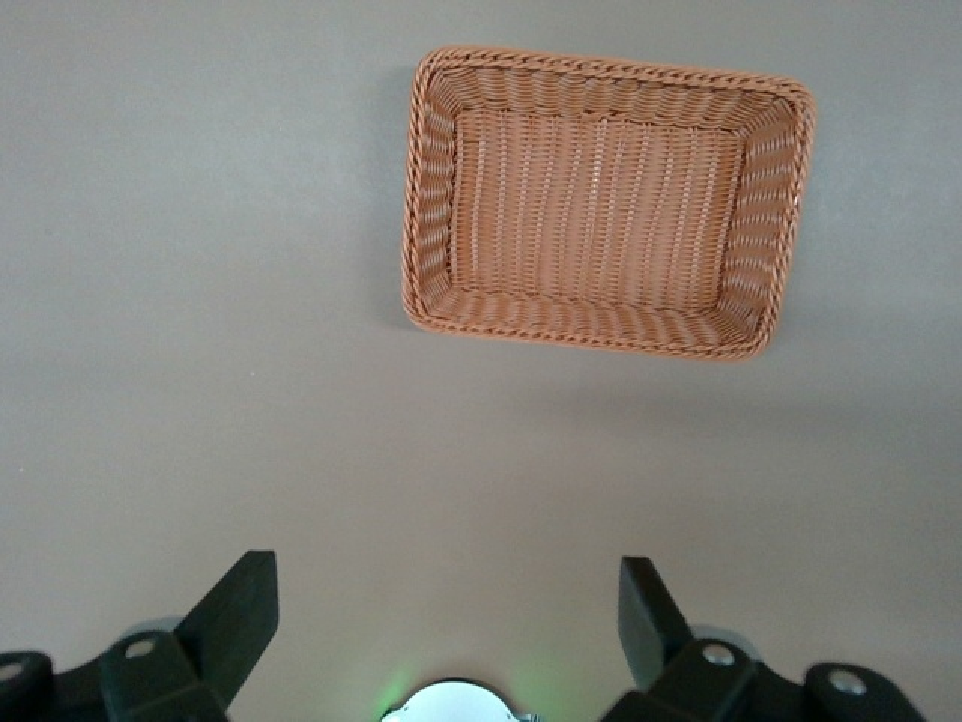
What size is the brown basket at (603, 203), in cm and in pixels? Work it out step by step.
Actual size ≈ 34.3 cm
Edges: (407, 184), (796, 223)
Apparent size = √((796 - 407)² + (223 - 184)²) = 391 px
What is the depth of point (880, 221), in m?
0.568
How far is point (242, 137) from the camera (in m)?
0.566
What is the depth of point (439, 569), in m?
0.675
